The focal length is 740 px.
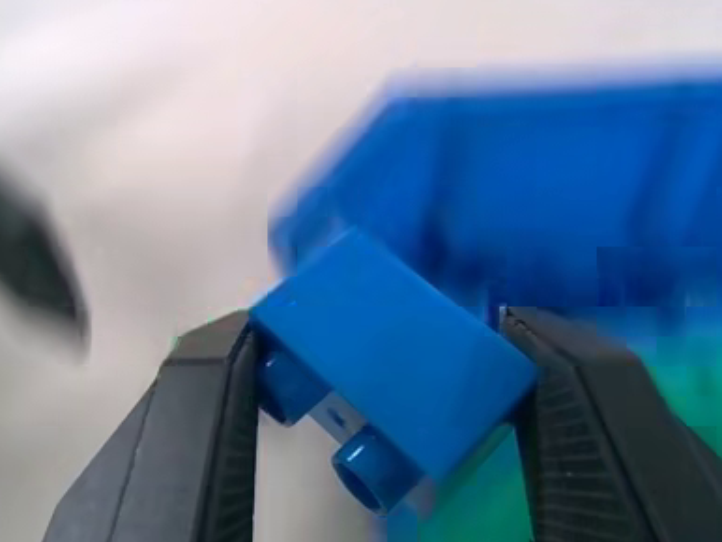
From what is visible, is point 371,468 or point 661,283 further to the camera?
point 661,283

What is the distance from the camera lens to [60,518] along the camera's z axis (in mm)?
62

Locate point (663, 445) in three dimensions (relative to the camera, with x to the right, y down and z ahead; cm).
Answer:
(2.7, 1.6, 6.6)

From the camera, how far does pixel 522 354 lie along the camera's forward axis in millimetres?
87

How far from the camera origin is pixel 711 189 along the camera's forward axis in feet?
0.912

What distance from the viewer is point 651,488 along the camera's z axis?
62 millimetres

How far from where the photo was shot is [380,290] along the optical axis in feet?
0.300

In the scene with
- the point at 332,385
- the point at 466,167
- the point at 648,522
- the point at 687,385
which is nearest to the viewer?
the point at 648,522

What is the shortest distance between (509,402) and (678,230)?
0.753 ft

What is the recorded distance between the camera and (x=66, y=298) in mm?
169

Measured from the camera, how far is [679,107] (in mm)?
256

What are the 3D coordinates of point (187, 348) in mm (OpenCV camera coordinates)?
(-20, 9, 84)

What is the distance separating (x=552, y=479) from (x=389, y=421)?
0.060 feet

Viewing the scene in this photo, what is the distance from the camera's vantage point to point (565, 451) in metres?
0.075

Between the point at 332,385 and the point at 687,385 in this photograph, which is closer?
the point at 332,385

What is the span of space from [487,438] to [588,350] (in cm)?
1.5

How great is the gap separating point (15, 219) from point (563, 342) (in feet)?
0.481

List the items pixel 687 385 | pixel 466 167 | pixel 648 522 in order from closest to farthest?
pixel 648 522 < pixel 687 385 < pixel 466 167

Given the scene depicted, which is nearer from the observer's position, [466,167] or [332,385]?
[332,385]

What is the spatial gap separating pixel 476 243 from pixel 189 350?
18.8 centimetres

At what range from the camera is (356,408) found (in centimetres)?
8.3

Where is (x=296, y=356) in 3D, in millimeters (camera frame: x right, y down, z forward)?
(-8, 10, 87)
